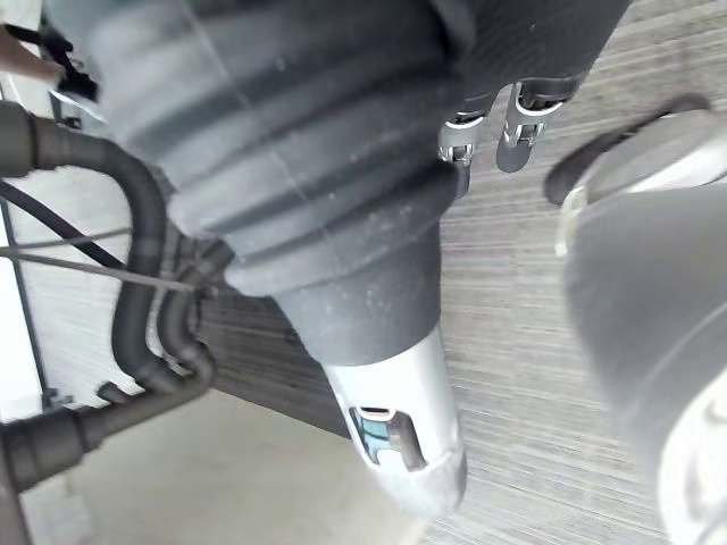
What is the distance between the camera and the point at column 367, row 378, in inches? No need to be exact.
3 in.
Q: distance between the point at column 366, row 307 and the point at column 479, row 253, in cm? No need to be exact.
60 cm.
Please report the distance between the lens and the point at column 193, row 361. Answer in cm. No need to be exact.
83 cm.
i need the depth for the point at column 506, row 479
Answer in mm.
651 mm.
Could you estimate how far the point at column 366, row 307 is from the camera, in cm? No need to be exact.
6 cm.
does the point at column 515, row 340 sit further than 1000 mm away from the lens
No.
